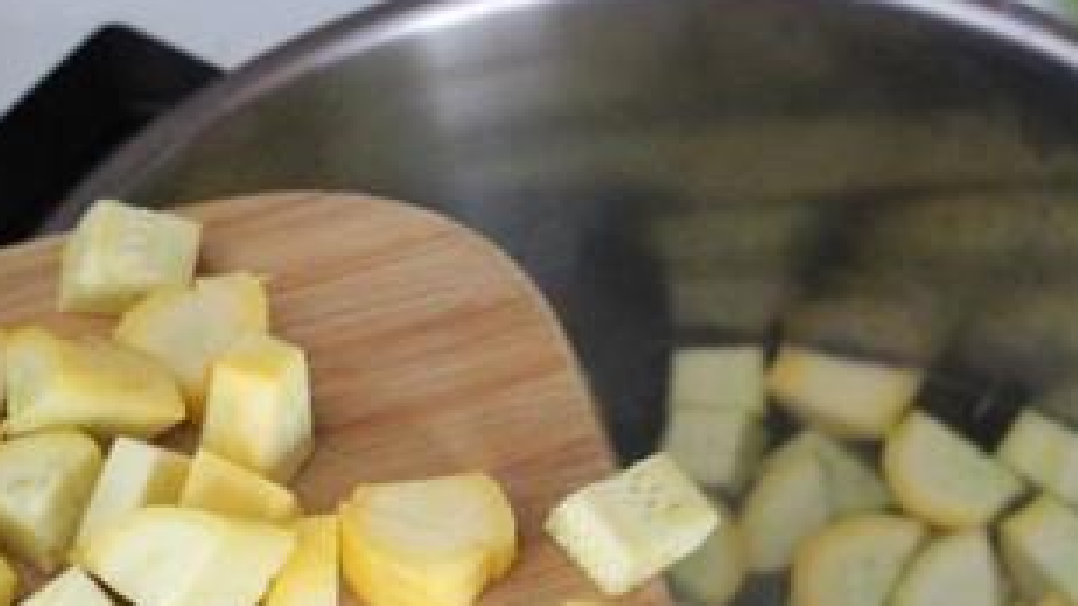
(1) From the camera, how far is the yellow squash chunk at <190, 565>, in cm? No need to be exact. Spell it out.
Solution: fifty-nine centimetres
